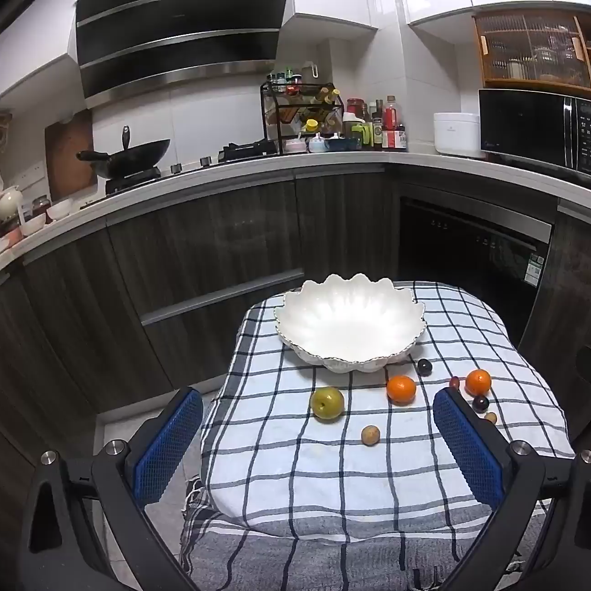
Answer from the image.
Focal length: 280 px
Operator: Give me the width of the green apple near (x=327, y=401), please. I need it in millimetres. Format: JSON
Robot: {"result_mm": 48}
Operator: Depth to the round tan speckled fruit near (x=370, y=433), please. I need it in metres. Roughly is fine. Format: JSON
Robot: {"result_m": 0.34}
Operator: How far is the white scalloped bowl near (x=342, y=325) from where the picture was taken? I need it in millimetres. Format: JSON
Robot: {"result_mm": 582}
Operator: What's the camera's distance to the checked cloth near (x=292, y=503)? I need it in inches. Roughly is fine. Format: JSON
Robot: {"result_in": 11}
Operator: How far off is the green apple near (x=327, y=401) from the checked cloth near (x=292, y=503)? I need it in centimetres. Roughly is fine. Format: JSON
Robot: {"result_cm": 15}
